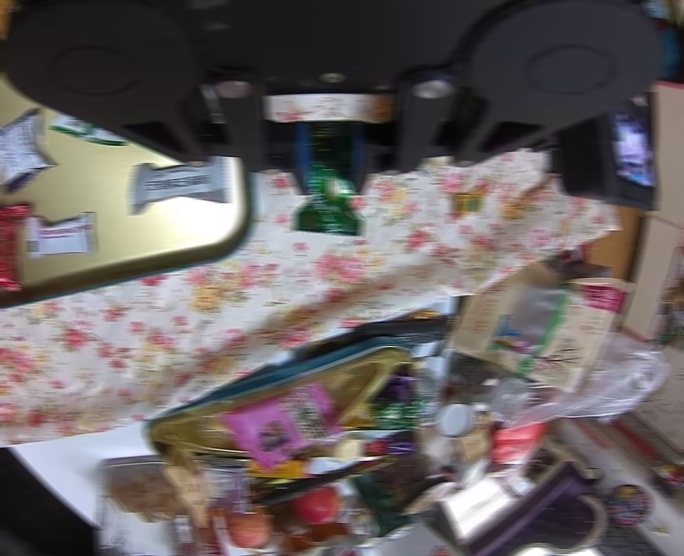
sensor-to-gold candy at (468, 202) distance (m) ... 0.359
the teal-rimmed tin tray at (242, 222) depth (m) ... 0.270
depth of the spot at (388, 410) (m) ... 0.338
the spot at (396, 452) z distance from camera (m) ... 0.384
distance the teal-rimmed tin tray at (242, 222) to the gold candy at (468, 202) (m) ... 0.245
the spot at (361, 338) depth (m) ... 0.349
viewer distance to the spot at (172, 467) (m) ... 0.281
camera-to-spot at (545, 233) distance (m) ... 0.363
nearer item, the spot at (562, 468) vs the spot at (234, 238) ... spot at (234, 238)
